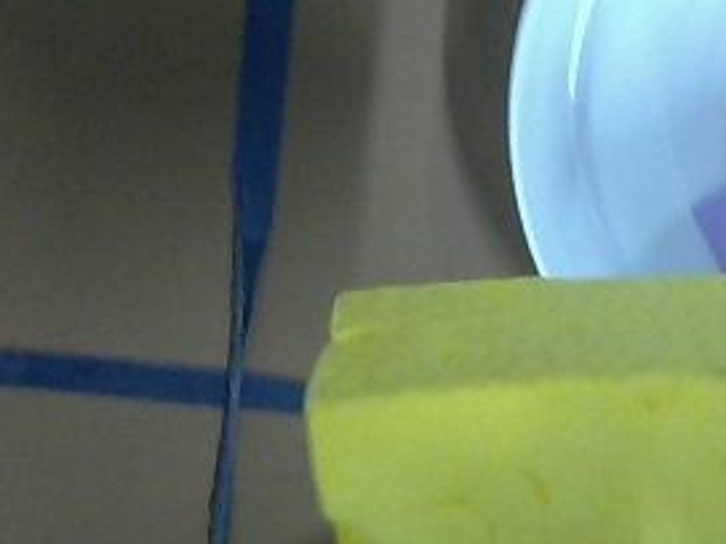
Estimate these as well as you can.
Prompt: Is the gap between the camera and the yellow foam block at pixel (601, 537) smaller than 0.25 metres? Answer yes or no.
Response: yes

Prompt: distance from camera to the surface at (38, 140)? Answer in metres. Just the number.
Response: 0.27

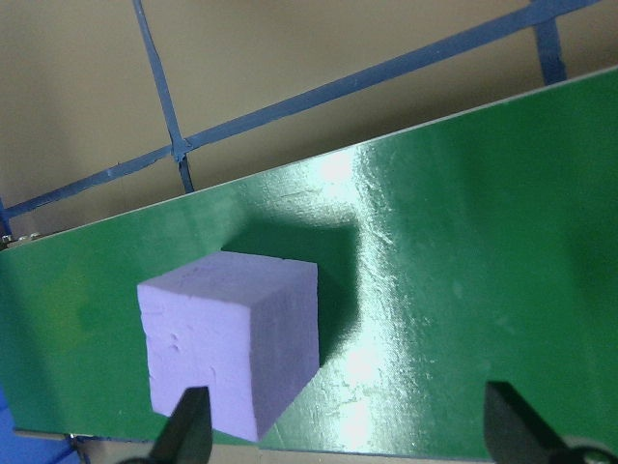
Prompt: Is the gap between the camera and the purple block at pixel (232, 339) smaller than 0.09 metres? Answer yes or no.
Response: no

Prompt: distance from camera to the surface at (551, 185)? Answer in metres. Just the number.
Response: 0.17

